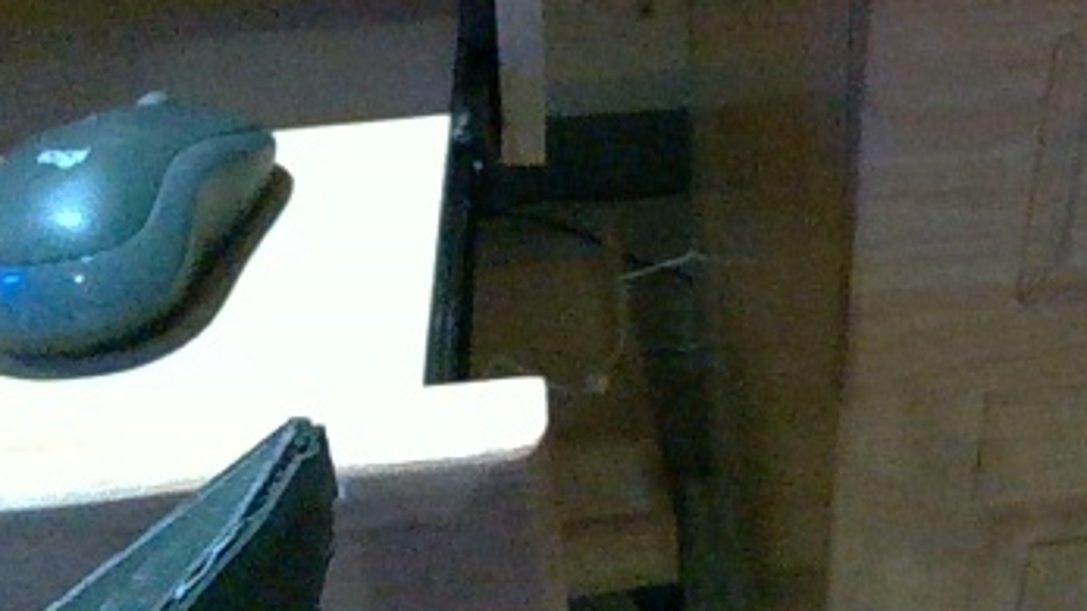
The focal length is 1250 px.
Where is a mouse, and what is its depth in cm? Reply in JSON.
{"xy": [83, 239], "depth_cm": 26.7}
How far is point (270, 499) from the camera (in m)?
0.089
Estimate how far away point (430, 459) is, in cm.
22.4
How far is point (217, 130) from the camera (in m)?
0.310
